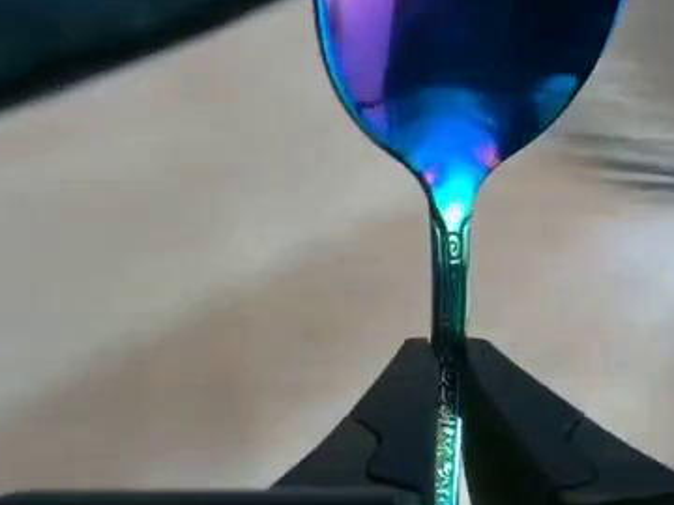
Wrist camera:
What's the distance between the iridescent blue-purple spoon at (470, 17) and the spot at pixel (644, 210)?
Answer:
Around 175 millimetres.
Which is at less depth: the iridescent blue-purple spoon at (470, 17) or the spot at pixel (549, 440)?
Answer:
Pretty sure it's the spot at pixel (549, 440).
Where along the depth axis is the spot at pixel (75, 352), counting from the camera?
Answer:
Looks like 141 millimetres.
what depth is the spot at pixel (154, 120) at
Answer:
About 138 millimetres from the camera.
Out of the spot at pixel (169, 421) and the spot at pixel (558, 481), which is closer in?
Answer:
That's the spot at pixel (558, 481).
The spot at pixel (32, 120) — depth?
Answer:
Depth: 126 millimetres.
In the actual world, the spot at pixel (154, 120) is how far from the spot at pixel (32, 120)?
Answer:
I'd say 23 millimetres.
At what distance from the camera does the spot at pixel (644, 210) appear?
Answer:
Maybe 234 millimetres.
